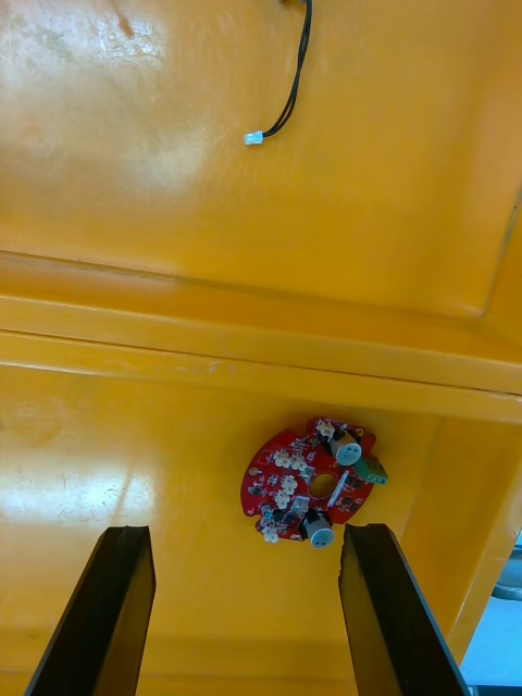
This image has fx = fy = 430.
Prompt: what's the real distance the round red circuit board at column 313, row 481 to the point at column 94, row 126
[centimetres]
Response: 23.6

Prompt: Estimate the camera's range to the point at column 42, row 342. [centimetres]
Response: 17.1

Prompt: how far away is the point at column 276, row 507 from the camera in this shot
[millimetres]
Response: 269

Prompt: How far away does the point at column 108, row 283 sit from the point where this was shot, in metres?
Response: 0.205

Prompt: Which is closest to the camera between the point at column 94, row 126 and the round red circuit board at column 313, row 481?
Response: point at column 94, row 126

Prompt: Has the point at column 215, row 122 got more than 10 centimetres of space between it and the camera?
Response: Yes

